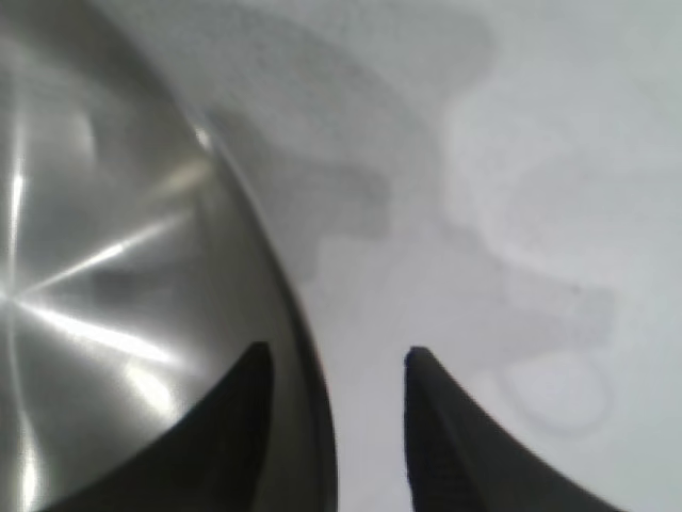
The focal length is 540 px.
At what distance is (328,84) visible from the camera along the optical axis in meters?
0.157

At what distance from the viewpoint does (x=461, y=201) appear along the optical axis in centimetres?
16.4

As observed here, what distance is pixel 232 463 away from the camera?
79 millimetres

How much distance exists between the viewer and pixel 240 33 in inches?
6.08

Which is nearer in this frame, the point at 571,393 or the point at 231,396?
the point at 231,396

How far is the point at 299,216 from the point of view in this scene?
6.55 inches

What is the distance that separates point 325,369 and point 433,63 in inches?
3.92

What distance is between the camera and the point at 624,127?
0.158 metres

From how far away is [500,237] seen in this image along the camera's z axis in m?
0.167

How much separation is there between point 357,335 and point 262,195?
53 millimetres

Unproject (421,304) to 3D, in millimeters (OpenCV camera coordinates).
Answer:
(24, 19, 172)

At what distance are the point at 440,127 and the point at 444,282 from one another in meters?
0.047

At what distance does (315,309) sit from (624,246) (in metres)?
0.096

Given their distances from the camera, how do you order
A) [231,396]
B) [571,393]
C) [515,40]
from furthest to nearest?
[571,393] → [515,40] → [231,396]

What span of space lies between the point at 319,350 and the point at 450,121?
82mm

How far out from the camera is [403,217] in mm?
166

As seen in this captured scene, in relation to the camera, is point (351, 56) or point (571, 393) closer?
point (351, 56)

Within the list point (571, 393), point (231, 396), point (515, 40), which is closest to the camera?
point (231, 396)

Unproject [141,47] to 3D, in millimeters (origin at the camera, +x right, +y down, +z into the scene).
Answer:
(-57, -55, 155)

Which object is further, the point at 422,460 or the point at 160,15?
the point at 160,15

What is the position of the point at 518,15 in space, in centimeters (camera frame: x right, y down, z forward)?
(4.8, -6.3, 15.2)

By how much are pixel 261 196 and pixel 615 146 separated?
105 mm

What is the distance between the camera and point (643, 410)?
0.179m
